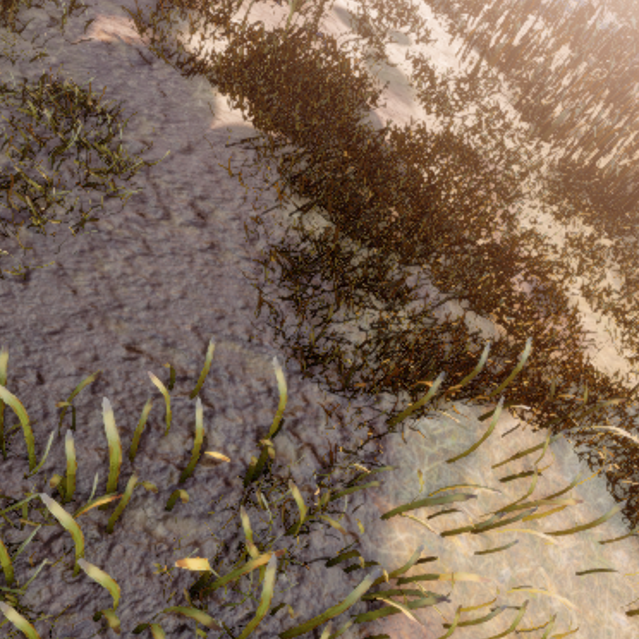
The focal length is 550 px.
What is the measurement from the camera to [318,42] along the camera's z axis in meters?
12.8

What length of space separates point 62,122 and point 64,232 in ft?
5.36

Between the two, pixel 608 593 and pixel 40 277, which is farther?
pixel 608 593

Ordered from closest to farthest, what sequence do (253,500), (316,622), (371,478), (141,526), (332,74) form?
(316,622) < (141,526) < (253,500) < (371,478) < (332,74)

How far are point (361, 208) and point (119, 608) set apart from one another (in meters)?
6.39

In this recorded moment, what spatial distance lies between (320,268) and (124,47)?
5061 mm

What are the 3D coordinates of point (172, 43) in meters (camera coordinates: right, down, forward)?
(-2.32, -4.38, 10.11)

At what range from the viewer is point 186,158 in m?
8.24

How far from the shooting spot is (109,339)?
5679 millimetres

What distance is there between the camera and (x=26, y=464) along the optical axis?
4.52 meters

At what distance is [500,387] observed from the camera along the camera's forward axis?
7.22 metres

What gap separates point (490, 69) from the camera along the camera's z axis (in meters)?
16.5

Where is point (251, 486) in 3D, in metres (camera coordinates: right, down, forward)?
(-0.63, 1.60, 5.07)

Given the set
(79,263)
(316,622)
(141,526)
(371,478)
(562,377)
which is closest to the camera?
(316,622)

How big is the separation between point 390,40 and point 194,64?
6.97 meters

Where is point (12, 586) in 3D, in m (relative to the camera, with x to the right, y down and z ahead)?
(-2.16, 1.91, 3.86)

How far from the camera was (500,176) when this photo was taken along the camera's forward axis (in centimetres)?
1270

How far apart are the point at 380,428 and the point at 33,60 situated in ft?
21.8

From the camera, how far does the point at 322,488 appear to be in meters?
5.37

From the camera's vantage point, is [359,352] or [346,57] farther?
[346,57]

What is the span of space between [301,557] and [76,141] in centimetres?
551

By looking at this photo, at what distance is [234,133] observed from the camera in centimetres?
919

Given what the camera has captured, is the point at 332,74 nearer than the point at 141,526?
No
